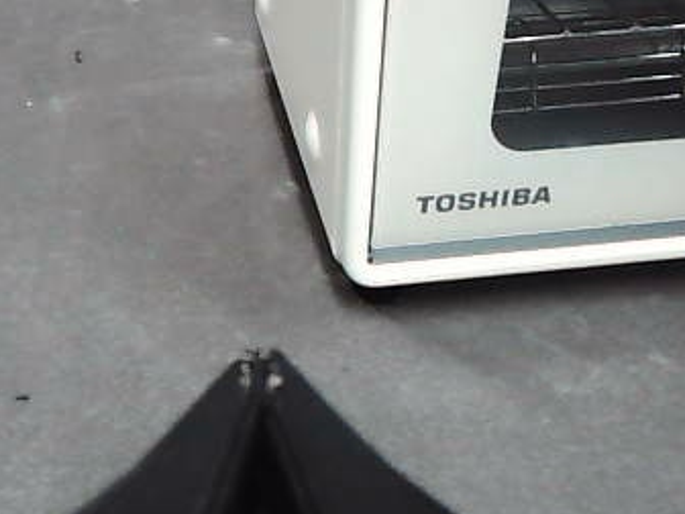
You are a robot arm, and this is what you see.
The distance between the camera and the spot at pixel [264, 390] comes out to 4.5 inches.
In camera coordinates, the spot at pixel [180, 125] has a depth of 16.0 inches.
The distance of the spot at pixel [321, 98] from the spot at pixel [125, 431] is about 4.6 inches.
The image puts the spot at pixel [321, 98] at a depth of 11.3 inches.
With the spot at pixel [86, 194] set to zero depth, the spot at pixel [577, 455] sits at -3.6 inches.
